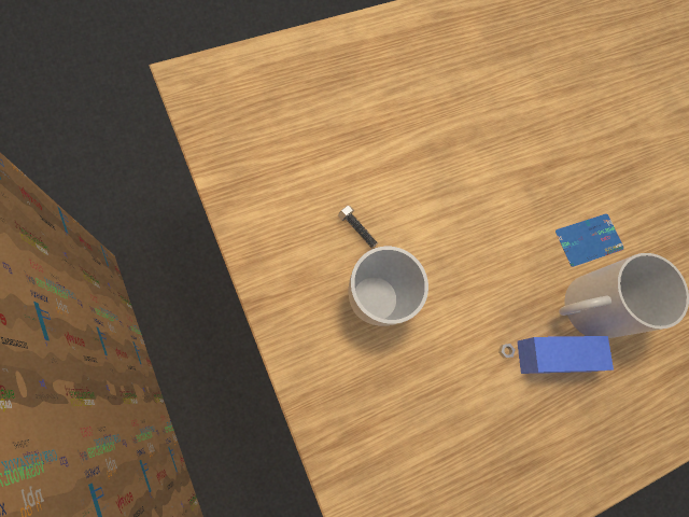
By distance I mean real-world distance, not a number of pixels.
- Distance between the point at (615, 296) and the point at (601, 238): 0.152 metres
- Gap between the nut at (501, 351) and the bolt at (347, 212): 0.196 metres
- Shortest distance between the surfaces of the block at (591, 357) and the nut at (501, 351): 0.008 metres
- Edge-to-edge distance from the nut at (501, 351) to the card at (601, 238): 0.143 metres
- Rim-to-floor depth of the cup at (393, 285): 0.081 metres
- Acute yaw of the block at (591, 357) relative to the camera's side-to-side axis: 2°
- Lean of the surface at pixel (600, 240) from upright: 90°
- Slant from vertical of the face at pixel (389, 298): 90°
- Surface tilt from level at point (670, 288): 90°
